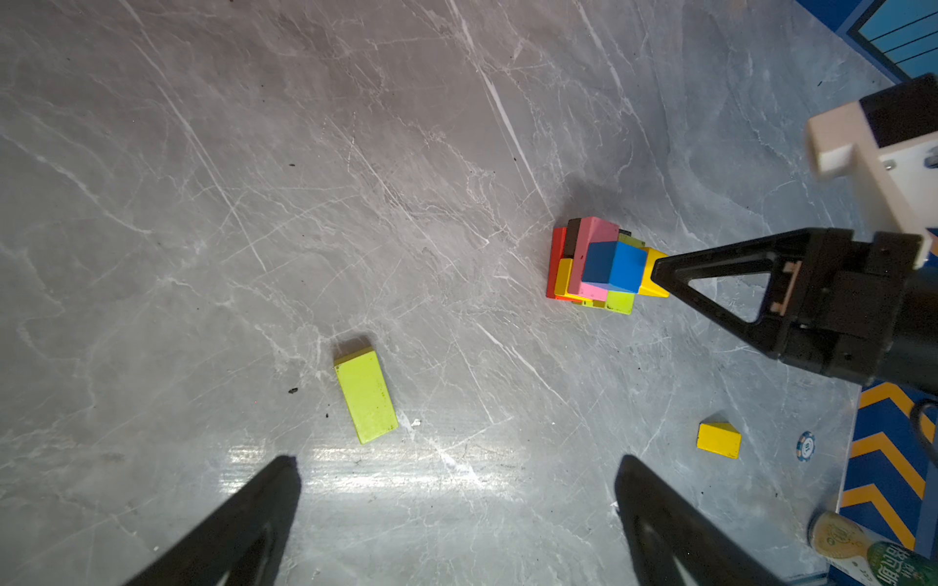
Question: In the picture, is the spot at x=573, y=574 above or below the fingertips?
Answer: Below.

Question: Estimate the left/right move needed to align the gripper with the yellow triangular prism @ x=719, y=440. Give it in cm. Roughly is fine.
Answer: Right 31 cm.

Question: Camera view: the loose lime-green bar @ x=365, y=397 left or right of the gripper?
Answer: Left.

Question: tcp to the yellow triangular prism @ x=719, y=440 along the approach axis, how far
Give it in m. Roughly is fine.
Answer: About 0.20 m.

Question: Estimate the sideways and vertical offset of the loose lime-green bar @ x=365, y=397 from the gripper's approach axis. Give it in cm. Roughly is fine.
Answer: Left 6 cm, down 9 cm.

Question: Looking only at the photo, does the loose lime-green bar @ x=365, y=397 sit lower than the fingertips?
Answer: No.

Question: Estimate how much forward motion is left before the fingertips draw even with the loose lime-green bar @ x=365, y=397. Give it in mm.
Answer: About 122 mm.

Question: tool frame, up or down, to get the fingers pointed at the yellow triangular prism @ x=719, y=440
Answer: Down.

